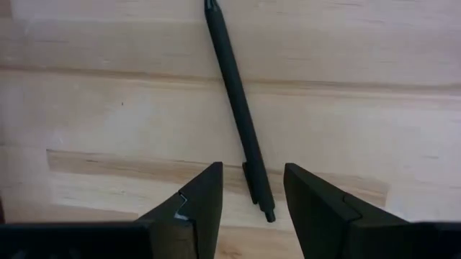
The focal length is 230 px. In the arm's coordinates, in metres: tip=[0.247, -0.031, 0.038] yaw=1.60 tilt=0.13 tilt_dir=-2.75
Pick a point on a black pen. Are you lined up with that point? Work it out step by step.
Black pen: pixel (238, 108)
Going straight down, the gripper lands at: (251, 145)
Gap right in the image ≈ -0.008 m
Gap up in the image ≈ 0.024 m
Image right, in the arm's axes = (cos(yaw), sin(yaw)) = (cos(1.60), sin(1.60)) = (-0.029, 1.000)
Image up, in the arm's axes = (-sin(yaw), cos(yaw)) = (-1.000, -0.029)
Move = gap right * image right + gap up * image up = -0.008 * (-0.029, 1.000) + 0.024 * (-1.000, -0.029) = (-0.024, -0.009) m
Target = tip + move = (0.247, -0.031) + (-0.024, -0.009) = (0.223, -0.040) m
Length of the move = sqrt((-0.024)^2 + (-0.009)^2) = 0.026 m
Lined up (within 0.02 m)? 0.026 >= 0.02, so no
